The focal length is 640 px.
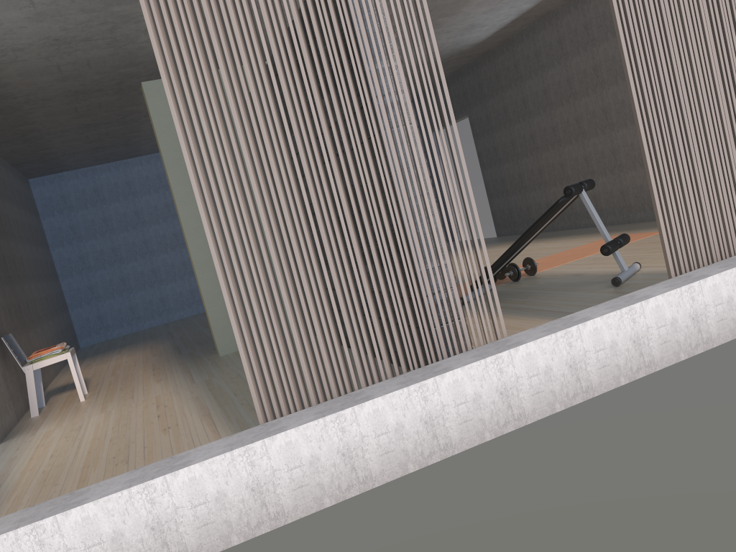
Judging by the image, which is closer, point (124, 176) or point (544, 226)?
point (544, 226)

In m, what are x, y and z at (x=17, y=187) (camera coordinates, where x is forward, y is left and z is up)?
(8.66, 4.76, 1.20)

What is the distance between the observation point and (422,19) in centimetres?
259

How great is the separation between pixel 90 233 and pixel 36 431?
6.31m

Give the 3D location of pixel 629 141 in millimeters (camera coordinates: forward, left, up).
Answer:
(7359, -3016, 1548)

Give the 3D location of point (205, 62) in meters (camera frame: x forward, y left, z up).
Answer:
(2.32, 0.59, 0.78)

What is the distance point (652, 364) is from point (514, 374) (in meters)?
0.68

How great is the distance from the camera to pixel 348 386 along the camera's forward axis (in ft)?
8.17

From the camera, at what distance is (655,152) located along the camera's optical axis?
301 cm

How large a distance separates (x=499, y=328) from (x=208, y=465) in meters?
2.40

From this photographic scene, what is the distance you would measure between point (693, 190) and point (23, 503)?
3.54 m

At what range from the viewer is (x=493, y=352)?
251 centimetres

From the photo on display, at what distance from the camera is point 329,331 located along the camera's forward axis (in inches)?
98.3

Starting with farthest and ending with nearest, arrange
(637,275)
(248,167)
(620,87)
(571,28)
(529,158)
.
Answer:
(529,158)
(571,28)
(620,87)
(637,275)
(248,167)

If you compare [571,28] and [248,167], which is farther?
[571,28]

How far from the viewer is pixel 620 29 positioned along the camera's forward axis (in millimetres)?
2916

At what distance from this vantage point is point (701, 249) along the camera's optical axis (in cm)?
309

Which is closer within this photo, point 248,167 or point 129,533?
point 129,533

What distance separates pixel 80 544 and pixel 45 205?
9.29m

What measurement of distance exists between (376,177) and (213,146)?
63 centimetres

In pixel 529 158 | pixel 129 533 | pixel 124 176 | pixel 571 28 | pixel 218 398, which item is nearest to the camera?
pixel 129 533

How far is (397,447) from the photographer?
7.66 ft

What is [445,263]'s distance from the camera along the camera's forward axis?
3.19 metres
